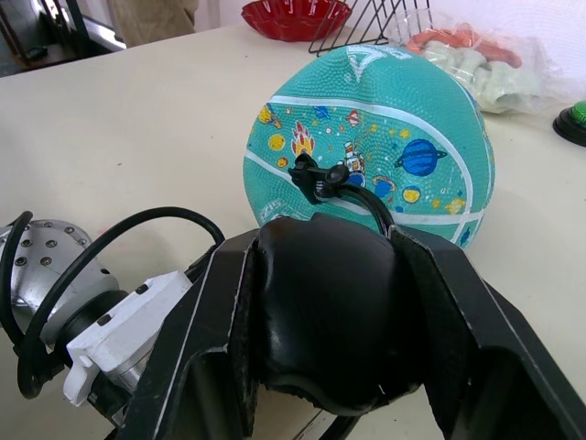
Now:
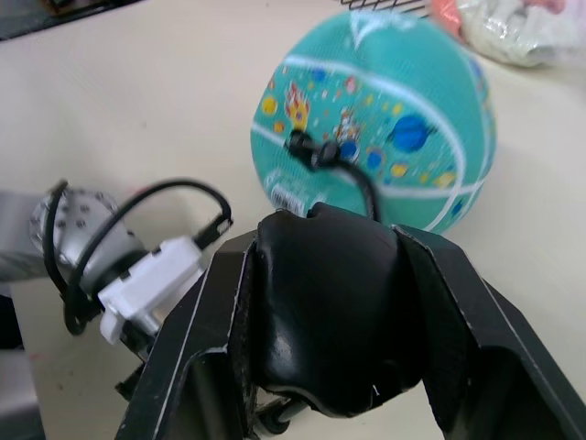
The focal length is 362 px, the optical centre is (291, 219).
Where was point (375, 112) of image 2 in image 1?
[381, 139]
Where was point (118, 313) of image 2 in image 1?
[93, 365]
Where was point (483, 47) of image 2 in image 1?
hidden
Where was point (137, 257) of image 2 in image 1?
[116, 299]
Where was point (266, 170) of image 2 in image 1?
[264, 201]
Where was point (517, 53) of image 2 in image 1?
[487, 100]
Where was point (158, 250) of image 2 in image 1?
[145, 288]
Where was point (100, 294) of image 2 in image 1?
[70, 344]
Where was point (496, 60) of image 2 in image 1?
hidden
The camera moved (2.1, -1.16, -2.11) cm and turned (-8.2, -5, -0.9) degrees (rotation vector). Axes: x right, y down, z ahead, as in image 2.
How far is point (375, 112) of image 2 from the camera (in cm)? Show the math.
Match in image 1: (381, 139)
Lens distortion: small
Corrected for the turn = (381, 139) rotated by (8.2, 5, 0.9) degrees = (422, 81)
Disparity in x = 422 - 375 = 47 px
Pixels from centre = 422 - 291 = 131 px
Depth = (focal length · move right - pixels from centre · move ahead) / disparity = (362 · 2.1 - 131 · (-2.11)) / 47 = (760.2 - (-276.41)) / 47 = 1036.61 / 47 = 22.1 cm
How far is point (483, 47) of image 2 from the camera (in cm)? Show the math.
Match in image 1: hidden, so can't triangulate
Depth by eye ≈ 49.1 cm
